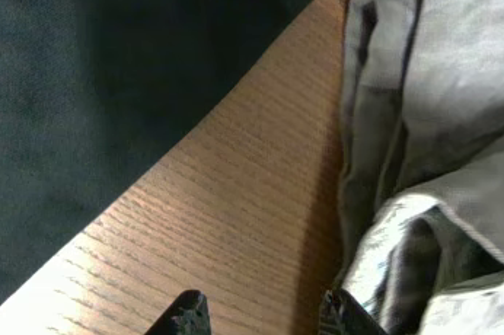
[request] Tell me how the hand must move, in its own frame, to be at the black garment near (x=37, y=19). Use a full sentence.
[reply] That's 7.2 centimetres to the left, 4.3 centimetres up and 8.1 centimetres forward.
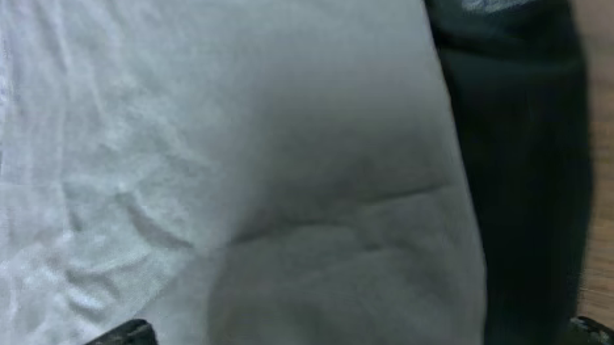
[request] Tell me how the hand must move, in its own frame, to be at the black garment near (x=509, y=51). Use a full sentence.
[reply] That's 5.9 centimetres to the right, 4.8 centimetres up and 10.2 centimetres forward.
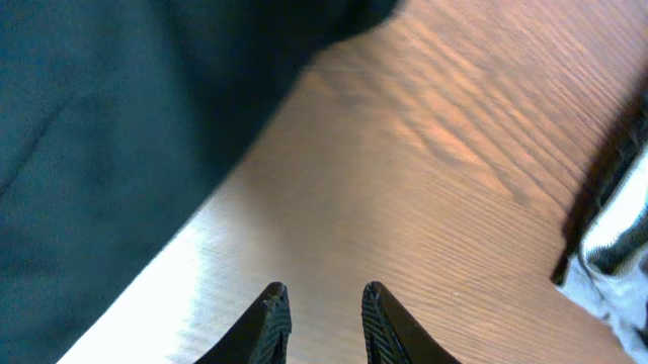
[request] Tell me how the hand must move, in its own frame, to be at the black garment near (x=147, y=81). Use a full sentence.
[reply] That's 8.0 centimetres to the left, 4.9 centimetres up and 8.2 centimetres forward.
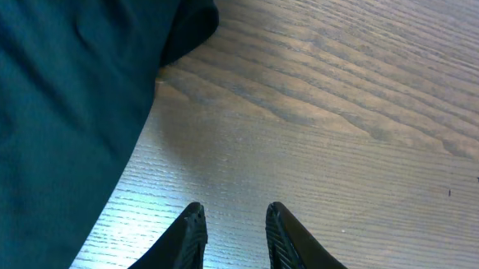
[request] Tell me how the hand must move, in its own frame, to be at the black garment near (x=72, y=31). Use a full sentence.
[reply] That's 9.9 centimetres to the left, 5.0 centimetres up and 9.8 centimetres forward.
